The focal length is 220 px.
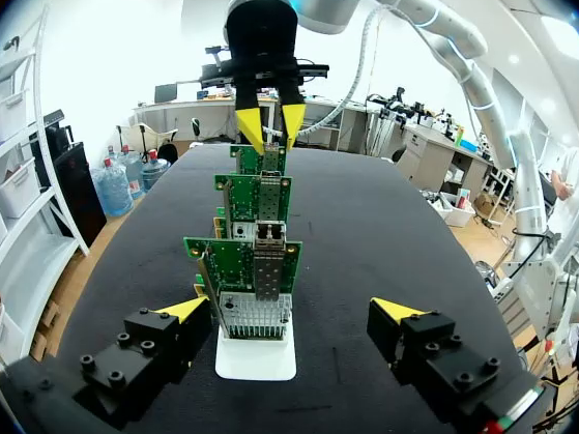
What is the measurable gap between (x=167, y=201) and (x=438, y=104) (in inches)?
139.36

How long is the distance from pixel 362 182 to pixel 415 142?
5.314 ft

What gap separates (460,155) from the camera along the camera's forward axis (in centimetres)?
180.0

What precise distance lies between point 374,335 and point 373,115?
8.986 feet

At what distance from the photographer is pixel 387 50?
2075 mm

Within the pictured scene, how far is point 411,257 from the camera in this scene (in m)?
0.329

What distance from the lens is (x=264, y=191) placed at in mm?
172

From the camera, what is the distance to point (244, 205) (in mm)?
189

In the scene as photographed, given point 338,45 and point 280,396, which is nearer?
point 280,396

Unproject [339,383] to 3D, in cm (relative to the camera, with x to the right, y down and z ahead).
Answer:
(5.1, 16.9, 16.9)

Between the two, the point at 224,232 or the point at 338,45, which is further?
the point at 338,45

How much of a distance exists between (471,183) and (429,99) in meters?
1.439

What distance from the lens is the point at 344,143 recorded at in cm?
284.1

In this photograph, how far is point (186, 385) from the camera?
0.149 metres

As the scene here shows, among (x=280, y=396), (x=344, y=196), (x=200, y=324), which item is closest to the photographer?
(x=200, y=324)

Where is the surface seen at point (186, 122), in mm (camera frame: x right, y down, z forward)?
(-1494, -1385, 2724)

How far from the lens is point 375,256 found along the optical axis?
0.326m

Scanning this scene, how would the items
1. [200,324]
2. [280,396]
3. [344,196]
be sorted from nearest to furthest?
[200,324] < [280,396] < [344,196]

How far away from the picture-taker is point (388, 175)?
601 mm

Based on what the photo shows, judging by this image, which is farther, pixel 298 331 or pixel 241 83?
pixel 298 331

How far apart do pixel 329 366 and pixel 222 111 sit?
311.8cm

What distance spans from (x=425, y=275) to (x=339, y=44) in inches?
118.40

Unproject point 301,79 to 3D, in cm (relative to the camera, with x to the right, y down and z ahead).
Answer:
(1.4, -15.5, 21.0)
